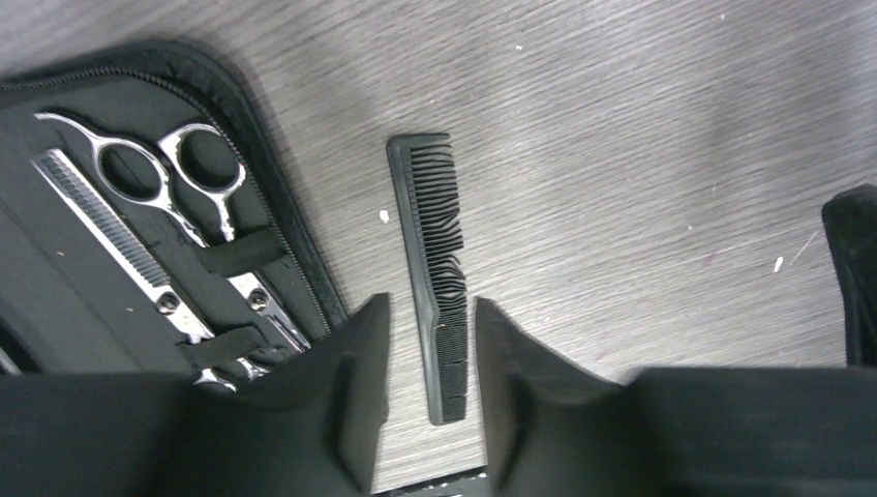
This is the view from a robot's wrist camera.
> How far forward of the tool tip is the large scissors seen at [247, 284], along the tool axis (centimeters)? A rough figure will do.
Close to 3 cm.
> Hey, is the zip case seen at [165, 273] within 26 cm of your fingertips right now?
Yes.
> is the gripper right of the large scissors seen at [247, 284]
Yes.
